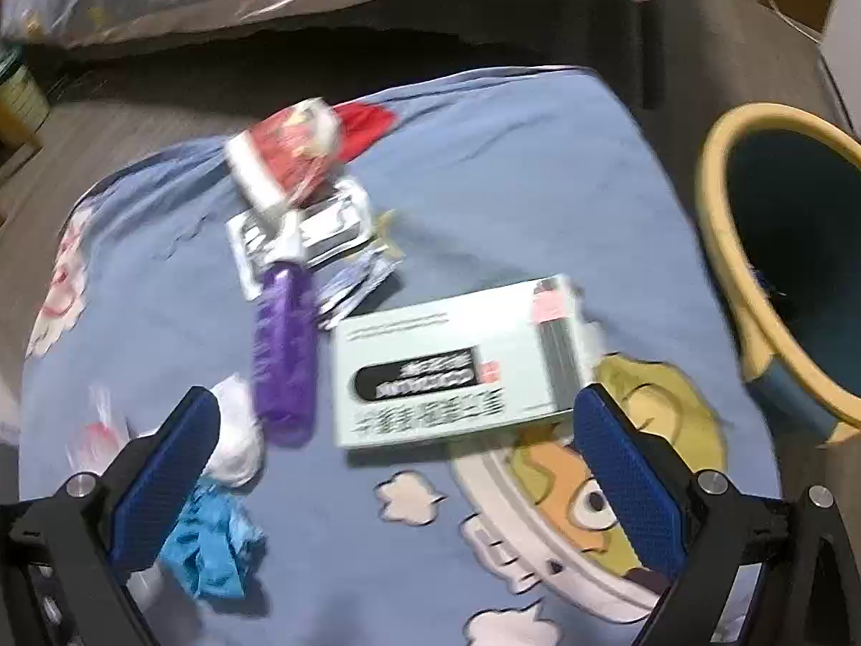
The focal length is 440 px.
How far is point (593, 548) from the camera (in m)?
0.166
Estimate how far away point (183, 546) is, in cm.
17.6
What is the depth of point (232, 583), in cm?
16.8
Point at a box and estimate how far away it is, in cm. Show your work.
Pixel: (499, 357)
Edge pixels: (334, 392), (584, 341)
Apparent size = sqrt((584 - 334)^2 + (392 - 341)^2) = 255 px
True size ≈ 12.8 cm
Distance = focal length * true size / apparent size = 440 * 12.8 / 255 = 22.1 cm
